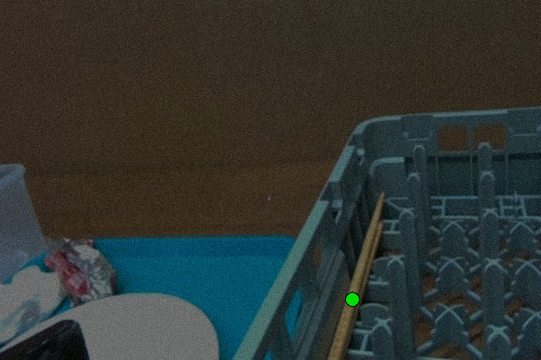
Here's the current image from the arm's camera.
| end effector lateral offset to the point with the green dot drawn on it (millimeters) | right 23 |
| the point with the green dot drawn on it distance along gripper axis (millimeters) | 198 |
